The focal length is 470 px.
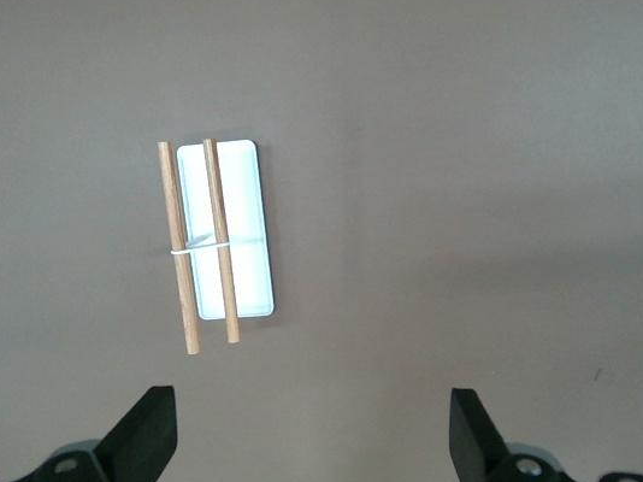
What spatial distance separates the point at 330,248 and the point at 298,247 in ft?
0.147

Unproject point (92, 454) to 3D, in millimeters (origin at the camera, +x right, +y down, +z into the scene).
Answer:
(-56, 52, 115)

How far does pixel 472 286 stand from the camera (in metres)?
0.632

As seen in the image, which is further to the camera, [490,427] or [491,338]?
[491,338]

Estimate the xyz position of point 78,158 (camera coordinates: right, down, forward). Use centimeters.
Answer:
(-33.3, -11.3, 65.2)

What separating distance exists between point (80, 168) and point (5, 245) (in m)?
0.160

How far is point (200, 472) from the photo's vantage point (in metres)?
0.704

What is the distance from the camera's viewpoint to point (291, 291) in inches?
25.73

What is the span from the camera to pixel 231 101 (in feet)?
2.048

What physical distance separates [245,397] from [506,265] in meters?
0.414

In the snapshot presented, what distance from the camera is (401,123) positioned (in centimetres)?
61.0

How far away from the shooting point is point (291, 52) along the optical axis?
0.609 metres

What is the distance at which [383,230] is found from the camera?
632 mm

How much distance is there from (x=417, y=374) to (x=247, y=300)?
26.1 cm

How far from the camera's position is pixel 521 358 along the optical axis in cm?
64.0

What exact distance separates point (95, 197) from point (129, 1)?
0.862 ft

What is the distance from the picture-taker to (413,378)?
2.156 ft

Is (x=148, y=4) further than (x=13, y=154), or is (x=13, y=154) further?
(x=13, y=154)

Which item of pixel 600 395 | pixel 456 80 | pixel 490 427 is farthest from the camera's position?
pixel 600 395

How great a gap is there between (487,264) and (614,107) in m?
0.260

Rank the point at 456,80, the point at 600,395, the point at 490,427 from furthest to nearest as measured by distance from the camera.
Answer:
the point at 600,395 > the point at 456,80 > the point at 490,427

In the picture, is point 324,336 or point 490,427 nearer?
point 490,427

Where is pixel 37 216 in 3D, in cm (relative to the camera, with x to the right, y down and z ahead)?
(-39.8, -3.5, 66.8)
